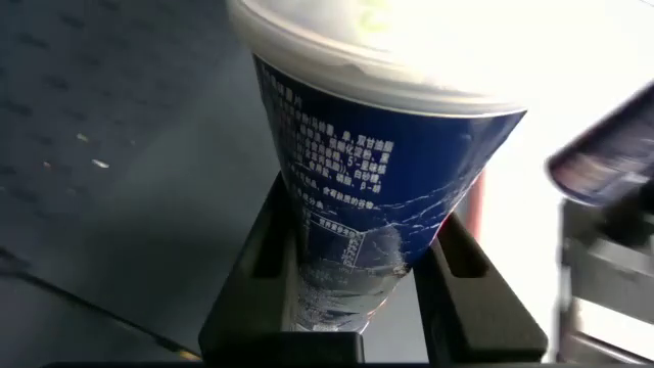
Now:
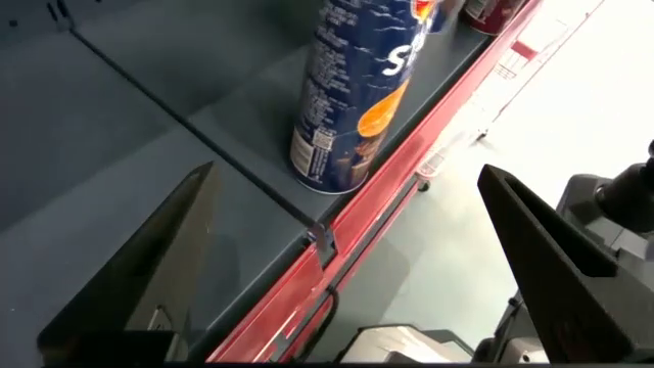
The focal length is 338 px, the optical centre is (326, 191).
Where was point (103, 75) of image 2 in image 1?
[88, 340]
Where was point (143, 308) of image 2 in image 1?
on the gripper
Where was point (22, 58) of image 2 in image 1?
out of view
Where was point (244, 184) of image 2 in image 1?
out of view
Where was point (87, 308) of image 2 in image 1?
on the gripper
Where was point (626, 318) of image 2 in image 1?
on the gripper
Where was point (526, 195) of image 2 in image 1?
on the gripper
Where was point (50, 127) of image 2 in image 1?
out of view
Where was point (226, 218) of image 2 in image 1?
out of view
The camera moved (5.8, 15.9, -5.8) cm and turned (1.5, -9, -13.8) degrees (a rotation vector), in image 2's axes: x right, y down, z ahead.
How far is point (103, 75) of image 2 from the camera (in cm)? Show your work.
Match in image 1: (88, 340)
Lens distortion: small
Without the rotation = (88, 340) rotated by (-1.5, 9, 13.8) degrees = (132, 286)
Parallax in y = 286 - 75 = 211 px
Pixels from centre = 286 - 191 = 95 px
Depth = (focal length · move down - pixels from centre · move ahead) / parallax = (338 · 15.9 - 95 · (-5.8)) / 211 = (5374.2 - (-551)) / 211 = 5925.2 / 211 = 28.1 cm
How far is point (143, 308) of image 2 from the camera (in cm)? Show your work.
Match in image 1: it moves with the camera, so can't triangulate
Estimated depth ≈ 7.2 cm
